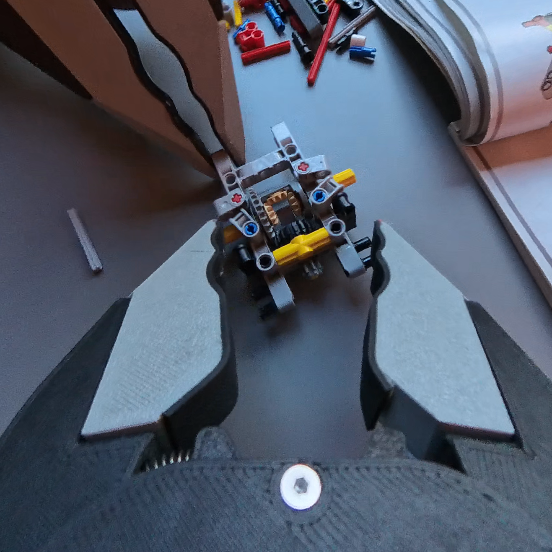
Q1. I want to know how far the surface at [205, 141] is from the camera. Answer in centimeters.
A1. 18.8 cm.

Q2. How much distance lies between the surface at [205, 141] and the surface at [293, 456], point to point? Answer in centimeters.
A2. 16.3 cm.

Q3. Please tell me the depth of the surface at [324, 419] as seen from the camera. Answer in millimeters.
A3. 143 mm.

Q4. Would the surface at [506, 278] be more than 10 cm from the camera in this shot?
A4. Yes.

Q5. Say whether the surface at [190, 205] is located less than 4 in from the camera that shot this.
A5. No.

